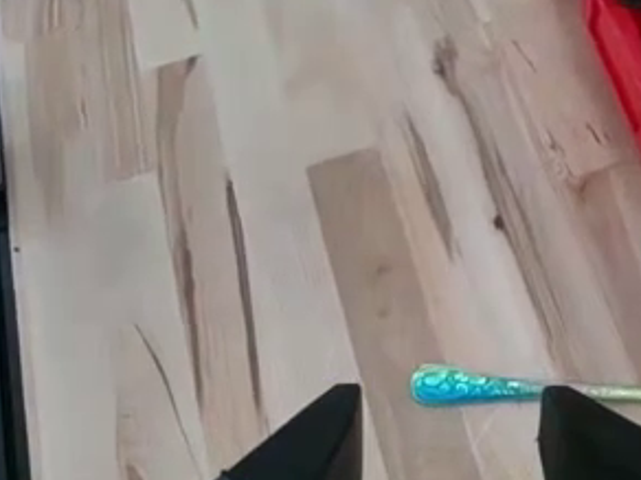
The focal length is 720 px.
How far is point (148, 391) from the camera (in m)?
0.382
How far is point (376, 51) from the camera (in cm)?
43.1
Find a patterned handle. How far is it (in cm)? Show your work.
Position in the image: (444, 384)
Edge pixels: (411, 384), (543, 384)
Apparent span = 543 - 411 = 132 px
Real span ~ 6.5 cm
Depth = focal length * real span / apparent span = 720 * 6.5 / 132 = 35.5 cm
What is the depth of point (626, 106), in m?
0.379
